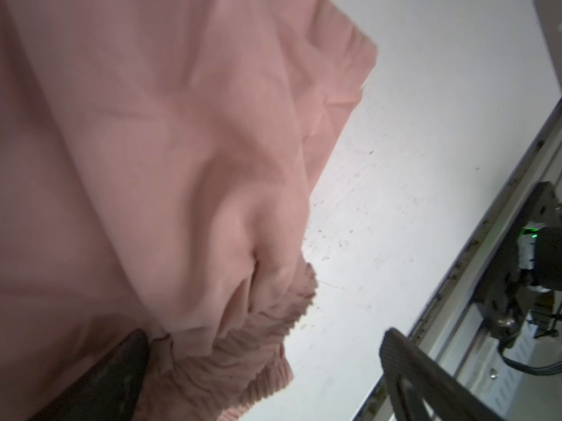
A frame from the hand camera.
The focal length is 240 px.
nearer the camera? point (232, 61) or point (373, 78)

point (232, 61)

Now find how far point (318, 171) is from point (505, 111). Spell it out.

eleven inches

Based on this photo, what's the distance between point (232, 61) and point (44, 212)? Spell it out.

four inches

Range to point (44, 212)? Spell it out.

four inches

Which one is closer to the lens, point (318, 171) or point (505, 111), in this image?

point (318, 171)

From where this photo was taken, how far away is point (47, 217)? Spell it out.

four inches

